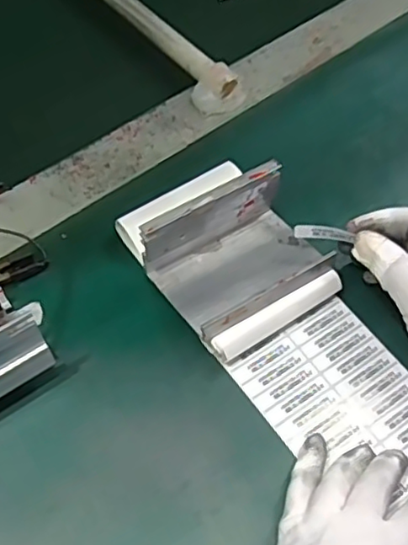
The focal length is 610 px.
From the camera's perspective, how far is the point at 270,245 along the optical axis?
460 millimetres

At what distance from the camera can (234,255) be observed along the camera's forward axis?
454 mm

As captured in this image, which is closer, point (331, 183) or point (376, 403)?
point (376, 403)

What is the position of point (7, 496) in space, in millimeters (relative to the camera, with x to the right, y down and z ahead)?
(-121, 138, 360)

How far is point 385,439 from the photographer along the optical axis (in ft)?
1.278

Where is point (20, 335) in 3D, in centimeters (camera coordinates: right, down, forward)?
(-10.9, 3.8, 36.3)

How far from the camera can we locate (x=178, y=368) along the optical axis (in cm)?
40.9

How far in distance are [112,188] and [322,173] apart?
0.559ft

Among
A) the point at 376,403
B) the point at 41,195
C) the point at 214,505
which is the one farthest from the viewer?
the point at 41,195

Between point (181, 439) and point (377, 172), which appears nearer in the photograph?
point (181, 439)

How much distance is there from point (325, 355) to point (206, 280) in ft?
0.324

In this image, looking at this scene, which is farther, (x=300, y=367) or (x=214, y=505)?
(x=300, y=367)

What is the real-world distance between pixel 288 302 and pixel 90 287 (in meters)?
0.141

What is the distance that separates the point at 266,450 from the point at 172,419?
6.4 centimetres

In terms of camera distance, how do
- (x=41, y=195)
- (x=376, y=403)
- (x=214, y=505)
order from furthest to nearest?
1. (x=41, y=195)
2. (x=376, y=403)
3. (x=214, y=505)

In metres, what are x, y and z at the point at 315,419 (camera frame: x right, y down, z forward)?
(0.074, 0.098, 0.397)

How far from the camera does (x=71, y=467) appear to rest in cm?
37.2

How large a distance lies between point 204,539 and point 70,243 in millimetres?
236

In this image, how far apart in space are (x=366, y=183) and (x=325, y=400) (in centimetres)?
19.9

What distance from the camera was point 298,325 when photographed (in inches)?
17.15

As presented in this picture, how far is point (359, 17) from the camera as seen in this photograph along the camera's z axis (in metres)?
0.630

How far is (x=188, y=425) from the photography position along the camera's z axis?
38.7cm

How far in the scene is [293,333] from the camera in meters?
0.432
